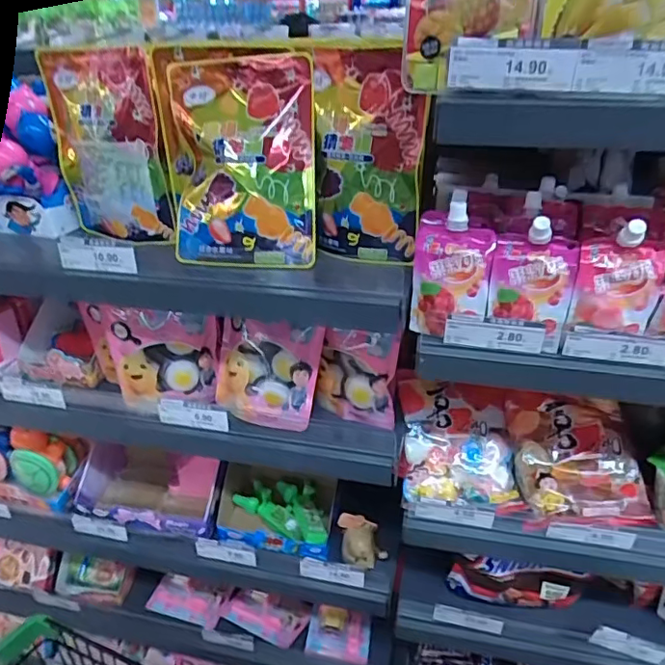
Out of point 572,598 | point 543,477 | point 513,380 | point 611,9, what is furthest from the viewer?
point 572,598

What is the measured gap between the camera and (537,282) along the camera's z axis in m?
0.548

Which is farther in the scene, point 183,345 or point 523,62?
point 183,345

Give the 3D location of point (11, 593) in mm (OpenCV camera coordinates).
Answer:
(-665, 539, 1137)

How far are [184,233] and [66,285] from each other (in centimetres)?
15.6

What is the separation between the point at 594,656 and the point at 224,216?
0.810 m

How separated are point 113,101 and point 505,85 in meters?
0.461

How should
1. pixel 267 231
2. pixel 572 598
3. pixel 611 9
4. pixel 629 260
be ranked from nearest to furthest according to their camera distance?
pixel 611 9
pixel 629 260
pixel 267 231
pixel 572 598

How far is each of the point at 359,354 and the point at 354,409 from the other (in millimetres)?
84

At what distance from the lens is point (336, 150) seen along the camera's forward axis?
62.9cm

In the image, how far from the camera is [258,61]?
0.623 meters

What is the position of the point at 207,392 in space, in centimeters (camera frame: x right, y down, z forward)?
(-18.0, 8.7, 79.3)

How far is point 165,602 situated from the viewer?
1098 mm

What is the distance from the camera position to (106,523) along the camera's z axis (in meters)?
0.930

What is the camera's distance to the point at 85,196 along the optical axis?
75.2 centimetres

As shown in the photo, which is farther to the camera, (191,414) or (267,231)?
(191,414)

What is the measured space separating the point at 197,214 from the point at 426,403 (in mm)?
397

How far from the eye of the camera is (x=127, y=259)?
648 mm

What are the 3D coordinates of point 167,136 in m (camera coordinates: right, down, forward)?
(-0.203, -0.241, 0.675)

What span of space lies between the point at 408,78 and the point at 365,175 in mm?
136

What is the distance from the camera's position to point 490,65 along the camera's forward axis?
0.462 metres

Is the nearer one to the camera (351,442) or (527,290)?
(527,290)

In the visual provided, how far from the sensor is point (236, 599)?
1098mm
